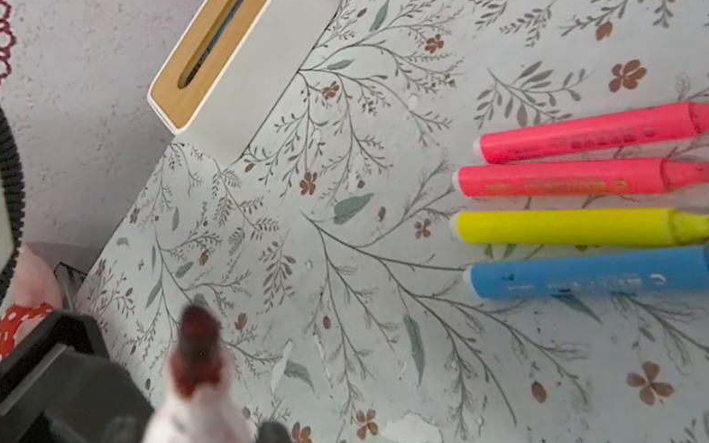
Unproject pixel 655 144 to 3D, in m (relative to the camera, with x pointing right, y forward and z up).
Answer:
(0.129, 0.313, 0.036)

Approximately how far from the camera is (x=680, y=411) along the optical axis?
274mm

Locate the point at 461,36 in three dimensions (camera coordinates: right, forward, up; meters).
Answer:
(0.067, 0.413, 0.115)

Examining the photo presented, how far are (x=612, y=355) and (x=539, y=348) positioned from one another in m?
0.029

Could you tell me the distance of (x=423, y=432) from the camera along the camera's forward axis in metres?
0.331

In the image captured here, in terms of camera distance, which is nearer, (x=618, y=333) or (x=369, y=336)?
(x=618, y=333)

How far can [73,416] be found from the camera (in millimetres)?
135

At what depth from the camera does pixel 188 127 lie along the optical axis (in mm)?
486

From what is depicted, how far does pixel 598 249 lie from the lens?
312mm

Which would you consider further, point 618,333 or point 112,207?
point 112,207

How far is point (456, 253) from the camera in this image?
1.167 feet

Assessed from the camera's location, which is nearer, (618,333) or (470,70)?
(618,333)

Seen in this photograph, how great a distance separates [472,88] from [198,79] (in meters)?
0.236

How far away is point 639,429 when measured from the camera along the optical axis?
0.914 ft

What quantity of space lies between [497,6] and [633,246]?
0.171 meters

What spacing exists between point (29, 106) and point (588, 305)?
0.552m

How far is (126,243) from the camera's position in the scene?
23.55 inches

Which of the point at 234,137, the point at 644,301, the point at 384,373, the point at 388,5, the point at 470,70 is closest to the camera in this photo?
the point at 644,301

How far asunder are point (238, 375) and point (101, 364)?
0.282 metres

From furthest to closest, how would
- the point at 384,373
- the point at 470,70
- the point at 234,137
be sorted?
1. the point at 234,137
2. the point at 470,70
3. the point at 384,373

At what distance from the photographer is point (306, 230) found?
0.434m

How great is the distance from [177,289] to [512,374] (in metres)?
0.289

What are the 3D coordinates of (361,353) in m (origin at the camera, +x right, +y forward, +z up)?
(-0.001, 0.369, -0.067)
